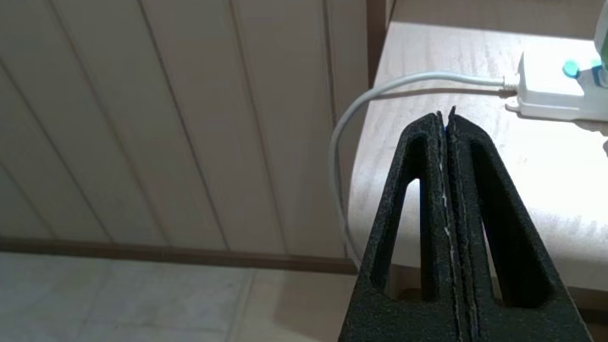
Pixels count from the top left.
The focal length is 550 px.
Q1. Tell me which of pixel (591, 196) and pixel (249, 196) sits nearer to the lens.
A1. Closer: pixel (591, 196)

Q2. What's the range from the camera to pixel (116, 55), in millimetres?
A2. That's 863 mm.

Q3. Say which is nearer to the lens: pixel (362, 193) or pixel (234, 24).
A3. Pixel (362, 193) is in front.

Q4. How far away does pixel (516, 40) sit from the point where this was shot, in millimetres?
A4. That's 475 mm.

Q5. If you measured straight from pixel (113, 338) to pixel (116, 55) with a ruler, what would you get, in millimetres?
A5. Looks like 596 mm.

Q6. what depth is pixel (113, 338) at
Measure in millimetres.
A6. The depth is 1167 mm.

